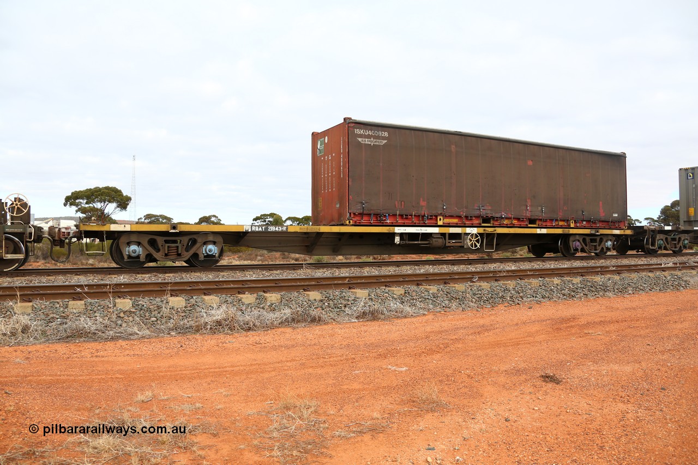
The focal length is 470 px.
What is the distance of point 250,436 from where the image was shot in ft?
10.4

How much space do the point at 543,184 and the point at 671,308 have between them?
28.7ft

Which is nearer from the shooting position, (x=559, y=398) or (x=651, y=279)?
(x=559, y=398)

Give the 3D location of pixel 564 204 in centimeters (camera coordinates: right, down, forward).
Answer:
(775, -100, 1684)

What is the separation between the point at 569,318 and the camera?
730 cm

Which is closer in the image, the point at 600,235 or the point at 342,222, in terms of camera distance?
the point at 342,222

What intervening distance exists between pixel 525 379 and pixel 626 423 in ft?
3.52

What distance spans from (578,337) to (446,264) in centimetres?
738

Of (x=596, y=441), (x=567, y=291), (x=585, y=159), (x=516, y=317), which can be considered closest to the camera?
(x=596, y=441)

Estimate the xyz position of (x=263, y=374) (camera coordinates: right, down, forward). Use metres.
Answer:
(-0.82, 1.36, 4.50)

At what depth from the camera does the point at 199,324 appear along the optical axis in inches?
244

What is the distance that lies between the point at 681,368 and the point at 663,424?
1.63m

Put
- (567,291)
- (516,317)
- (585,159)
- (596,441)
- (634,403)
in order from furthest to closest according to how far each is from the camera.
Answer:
(585,159) → (567,291) → (516,317) → (634,403) → (596,441)

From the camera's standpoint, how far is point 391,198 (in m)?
13.3

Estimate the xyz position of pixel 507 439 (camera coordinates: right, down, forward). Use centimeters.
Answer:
(107, 139, 316)

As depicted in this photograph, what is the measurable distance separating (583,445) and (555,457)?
0.30m

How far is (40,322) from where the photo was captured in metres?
5.84

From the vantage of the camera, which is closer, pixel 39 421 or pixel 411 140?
pixel 39 421

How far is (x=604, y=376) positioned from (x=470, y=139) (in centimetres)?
1121

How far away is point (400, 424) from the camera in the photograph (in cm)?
337

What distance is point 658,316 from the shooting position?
7.46 meters

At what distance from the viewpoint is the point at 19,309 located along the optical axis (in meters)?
6.10

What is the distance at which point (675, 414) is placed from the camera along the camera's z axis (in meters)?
3.53
